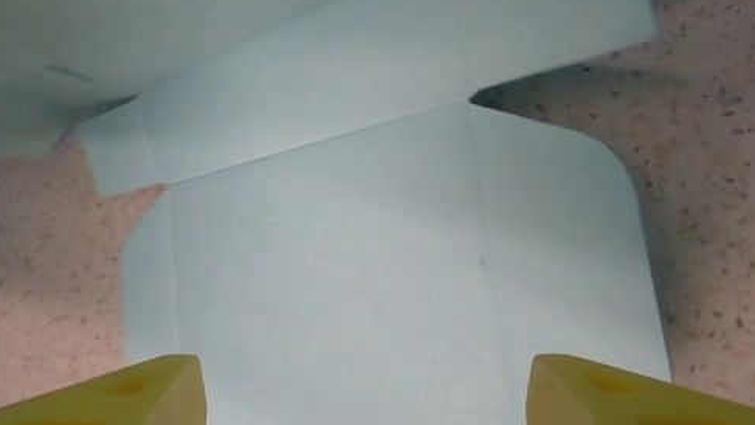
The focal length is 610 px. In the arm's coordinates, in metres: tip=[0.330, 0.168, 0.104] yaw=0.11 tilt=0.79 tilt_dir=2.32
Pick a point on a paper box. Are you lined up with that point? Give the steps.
Paper box: at (400, 245)
Spot straight below the gripper: (528, 323)
Error right in the image ≈ -0.039 m
Error up in the image ≈ 0.021 m
Image right, in the arm's axes = (cos(yaw), sin(yaw)) = (cos(0.11), sin(0.11)) = (0.994, 0.110)
Image up, in the arm's axes = (-sin(yaw), cos(yaw)) = (-0.110, 0.994)
Move = error right × image right + error up × image up = -0.039 × (0.994, 0.110) + 0.021 × (-0.110, 0.994) = (-0.041, 0.017) m
New position = tip + move = (0.330, 0.168) + (-0.041, 0.017) = (0.289, 0.185) m
Length of the move = √((-0.041)² + 0.017²) = 0.044 m
Lined up (within 0.02 m)? 0.044 ≥ 0.02, so no
